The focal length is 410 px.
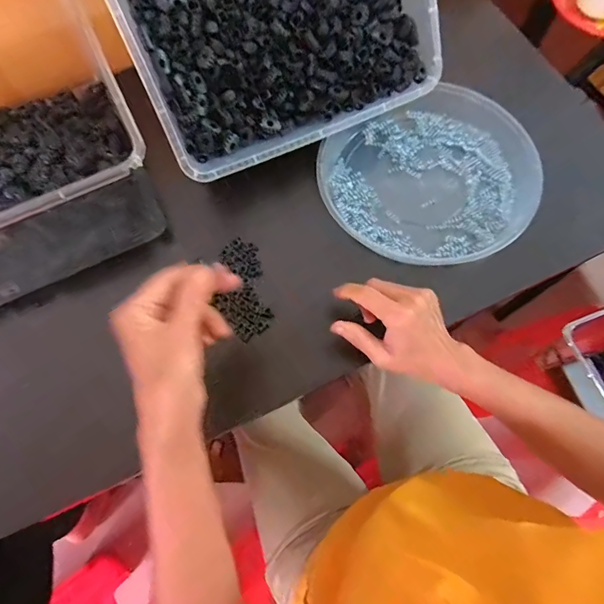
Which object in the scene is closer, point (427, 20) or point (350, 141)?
point (427, 20)

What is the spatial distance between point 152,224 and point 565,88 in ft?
1.77

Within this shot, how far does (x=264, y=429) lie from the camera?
60.0 centimetres

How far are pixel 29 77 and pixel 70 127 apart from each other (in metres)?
0.12

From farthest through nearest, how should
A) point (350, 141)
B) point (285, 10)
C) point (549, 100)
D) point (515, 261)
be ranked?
point (515, 261)
point (549, 100)
point (350, 141)
point (285, 10)

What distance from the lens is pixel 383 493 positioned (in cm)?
45.2

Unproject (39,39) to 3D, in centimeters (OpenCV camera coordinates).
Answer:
(-30.9, -30.9, 48.1)

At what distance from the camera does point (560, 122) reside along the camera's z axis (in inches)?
21.35

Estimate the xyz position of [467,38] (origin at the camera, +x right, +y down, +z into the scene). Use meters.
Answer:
(0.240, -0.383, 0.594)

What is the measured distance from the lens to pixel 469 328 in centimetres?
81.6

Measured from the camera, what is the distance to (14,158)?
16.99 inches

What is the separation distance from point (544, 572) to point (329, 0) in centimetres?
51.0

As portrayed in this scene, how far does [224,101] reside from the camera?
427 mm

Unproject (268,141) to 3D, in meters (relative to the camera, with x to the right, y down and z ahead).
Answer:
(-0.037, -0.176, 0.447)

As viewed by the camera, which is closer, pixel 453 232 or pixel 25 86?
pixel 453 232

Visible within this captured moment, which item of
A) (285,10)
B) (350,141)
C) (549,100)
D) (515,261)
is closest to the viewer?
(285,10)

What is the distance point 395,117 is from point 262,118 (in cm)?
17.5

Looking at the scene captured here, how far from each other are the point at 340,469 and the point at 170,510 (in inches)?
14.51

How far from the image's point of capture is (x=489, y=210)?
460mm

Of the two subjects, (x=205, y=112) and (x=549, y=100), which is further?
(x=549, y=100)

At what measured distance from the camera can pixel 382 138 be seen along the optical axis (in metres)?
0.50

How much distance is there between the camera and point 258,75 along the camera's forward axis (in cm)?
43.1

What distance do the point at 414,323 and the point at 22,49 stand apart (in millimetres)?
550
